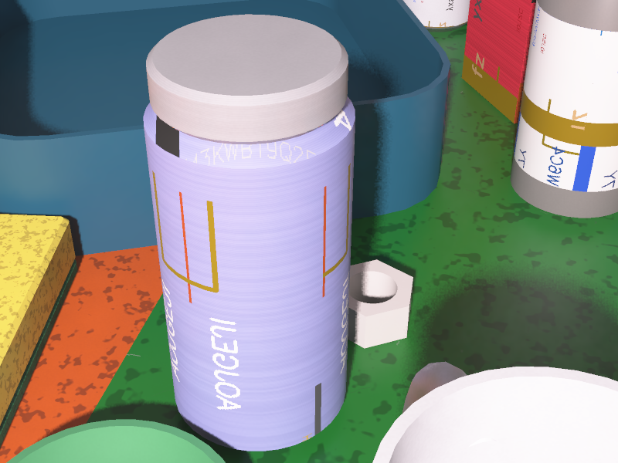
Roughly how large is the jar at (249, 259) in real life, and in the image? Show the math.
Physical size ≈ 14.6 cm
Edge pixels: (249, 15), (249, 450)
Size in pixels = 450 - 15 = 435 px
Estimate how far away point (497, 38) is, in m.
0.521
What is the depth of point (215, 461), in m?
0.308
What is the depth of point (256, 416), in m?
0.316
